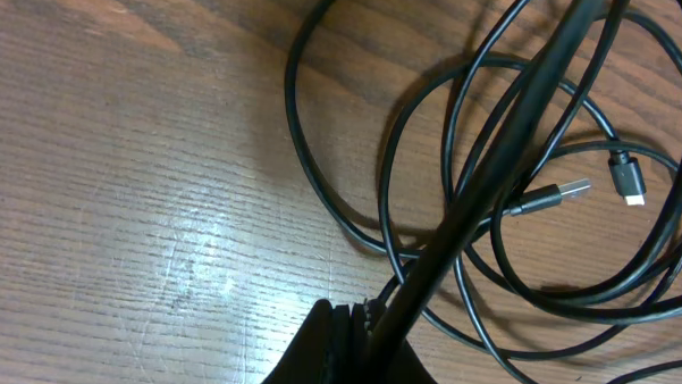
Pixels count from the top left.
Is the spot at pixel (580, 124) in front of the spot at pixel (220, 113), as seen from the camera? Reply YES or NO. NO.
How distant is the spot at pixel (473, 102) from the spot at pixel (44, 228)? 199mm.
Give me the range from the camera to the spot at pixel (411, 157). 175mm.
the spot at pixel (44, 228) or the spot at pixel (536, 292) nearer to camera The spot at pixel (44, 228).
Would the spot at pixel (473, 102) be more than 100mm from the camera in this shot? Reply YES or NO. YES.
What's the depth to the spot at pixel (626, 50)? 179mm.
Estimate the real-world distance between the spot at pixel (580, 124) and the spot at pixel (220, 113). 176mm.
